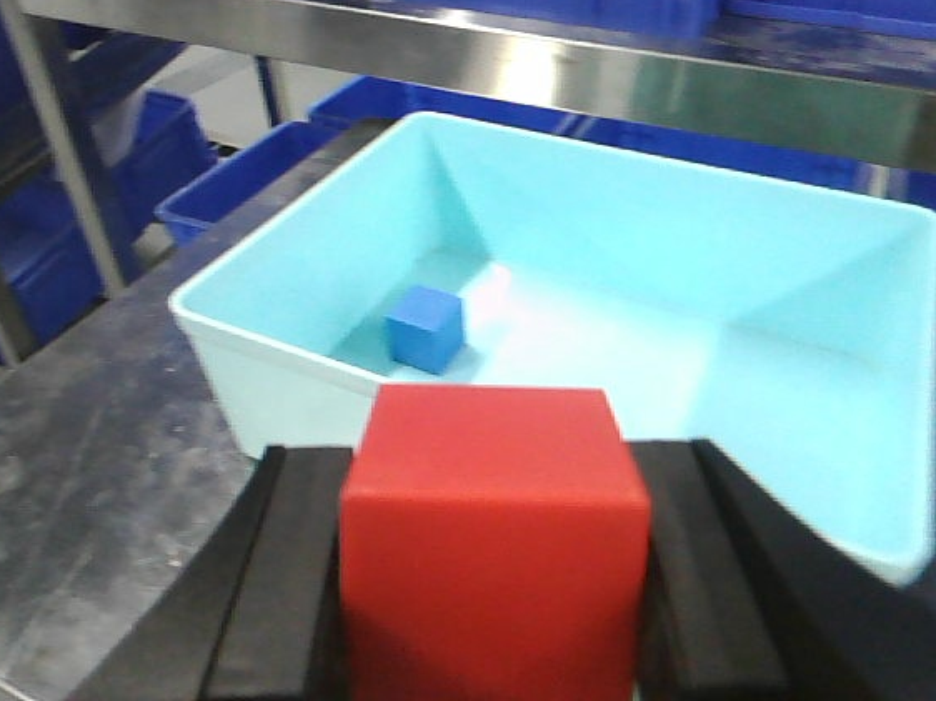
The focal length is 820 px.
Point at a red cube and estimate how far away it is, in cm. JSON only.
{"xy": [493, 541], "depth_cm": 8.9}
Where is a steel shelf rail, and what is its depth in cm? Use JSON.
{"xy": [618, 69], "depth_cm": 64.9}
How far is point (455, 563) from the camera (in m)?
0.090
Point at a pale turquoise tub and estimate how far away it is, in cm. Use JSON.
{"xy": [853, 452], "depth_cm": 42.9}
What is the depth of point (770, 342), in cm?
50.4
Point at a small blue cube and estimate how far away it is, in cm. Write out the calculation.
Location: (427, 327)
Endpoints: (413, 367), (437, 288)
Size in the image = √((437 - 413)² + (367 - 288)²) = 83 px
Physical size ≈ 4.8 cm
Depth = focal length × physical size / size in the image = 820 × 4.8 / 83 = 47.4 cm
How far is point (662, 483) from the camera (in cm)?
10.2
